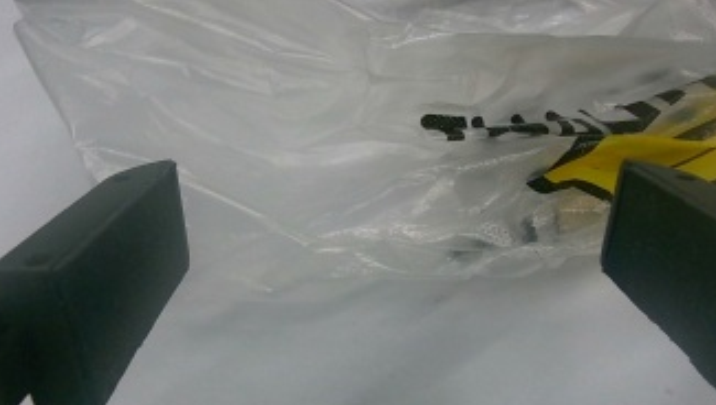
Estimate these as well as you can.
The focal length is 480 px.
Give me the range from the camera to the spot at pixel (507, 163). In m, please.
Close to 0.156 m.
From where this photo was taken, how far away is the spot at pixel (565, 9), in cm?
Maybe 25.2 cm.
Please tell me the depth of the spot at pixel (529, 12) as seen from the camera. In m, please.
Approximately 0.260 m.
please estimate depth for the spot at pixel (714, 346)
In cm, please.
The camera is 7.3 cm from the spot at pixel (714, 346).
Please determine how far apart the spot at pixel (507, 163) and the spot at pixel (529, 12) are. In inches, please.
Close to 5.8 in.
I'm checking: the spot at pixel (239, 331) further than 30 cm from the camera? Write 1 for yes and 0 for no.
0
